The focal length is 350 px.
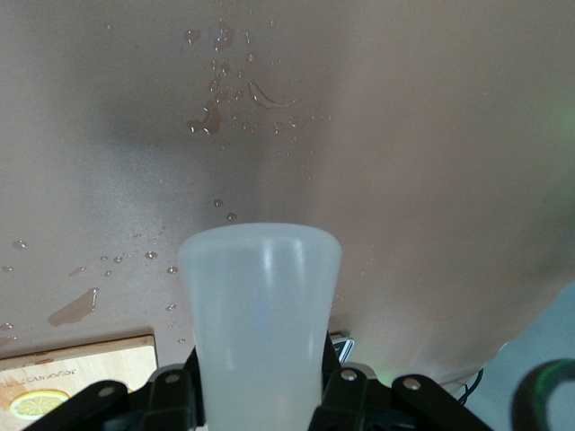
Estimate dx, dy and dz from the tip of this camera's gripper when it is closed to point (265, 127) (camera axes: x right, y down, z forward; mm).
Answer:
(-10, -136, 134)

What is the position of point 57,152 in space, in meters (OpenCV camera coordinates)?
(-0.174, -0.048, 0.257)

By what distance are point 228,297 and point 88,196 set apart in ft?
0.72

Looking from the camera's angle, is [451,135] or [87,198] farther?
[451,135]

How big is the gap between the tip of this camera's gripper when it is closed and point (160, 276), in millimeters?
240

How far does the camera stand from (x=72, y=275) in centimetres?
33.2

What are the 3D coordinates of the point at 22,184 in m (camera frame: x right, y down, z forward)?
(-0.205, -0.025, 0.264)

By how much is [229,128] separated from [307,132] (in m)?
0.07

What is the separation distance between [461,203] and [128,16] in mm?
417

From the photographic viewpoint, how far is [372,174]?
372 mm

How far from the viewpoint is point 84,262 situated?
0.33m

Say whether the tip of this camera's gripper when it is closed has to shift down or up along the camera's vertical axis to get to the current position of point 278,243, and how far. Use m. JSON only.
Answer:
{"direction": "up", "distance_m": 0.050}

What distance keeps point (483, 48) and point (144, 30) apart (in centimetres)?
28.9

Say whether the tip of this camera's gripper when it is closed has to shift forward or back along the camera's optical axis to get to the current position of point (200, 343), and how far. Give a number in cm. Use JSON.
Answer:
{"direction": "back", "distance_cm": 3.3}

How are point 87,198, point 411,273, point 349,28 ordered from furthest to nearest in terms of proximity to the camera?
point 411,273 > point 87,198 > point 349,28

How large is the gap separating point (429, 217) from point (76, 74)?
0.40 metres

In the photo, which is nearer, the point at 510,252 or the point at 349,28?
the point at 349,28

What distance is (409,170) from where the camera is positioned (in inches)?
15.16

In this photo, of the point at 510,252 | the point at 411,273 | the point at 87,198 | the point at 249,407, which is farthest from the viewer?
the point at 510,252

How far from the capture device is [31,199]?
0.27 m

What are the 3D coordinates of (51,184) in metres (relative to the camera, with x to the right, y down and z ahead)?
(-0.187, -0.026, 0.271)

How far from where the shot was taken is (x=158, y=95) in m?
0.26

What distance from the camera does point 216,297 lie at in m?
0.13

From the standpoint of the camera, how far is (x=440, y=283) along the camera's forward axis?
572 millimetres

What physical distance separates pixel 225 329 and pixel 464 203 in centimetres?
41.8

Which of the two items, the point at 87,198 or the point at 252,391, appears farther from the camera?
the point at 87,198

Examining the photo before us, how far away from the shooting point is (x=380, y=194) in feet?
1.30
